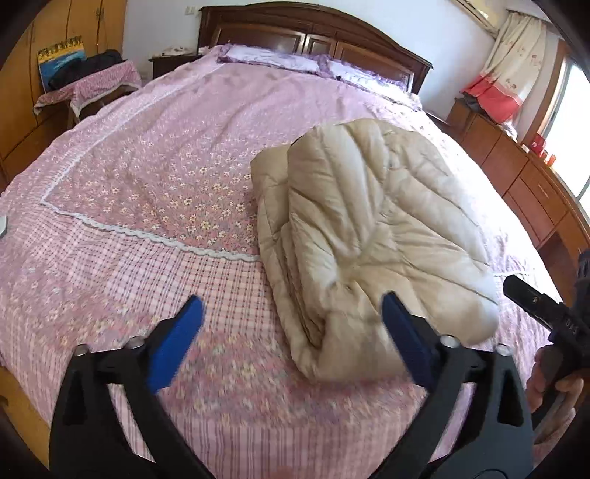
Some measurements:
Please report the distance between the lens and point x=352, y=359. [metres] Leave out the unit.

0.125

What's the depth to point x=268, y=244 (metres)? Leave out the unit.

0.220

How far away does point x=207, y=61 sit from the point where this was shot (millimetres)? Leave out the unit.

952

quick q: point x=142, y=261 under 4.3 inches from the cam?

No.

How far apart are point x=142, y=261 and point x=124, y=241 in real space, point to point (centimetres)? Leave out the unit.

4.5

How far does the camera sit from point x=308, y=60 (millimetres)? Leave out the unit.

1253

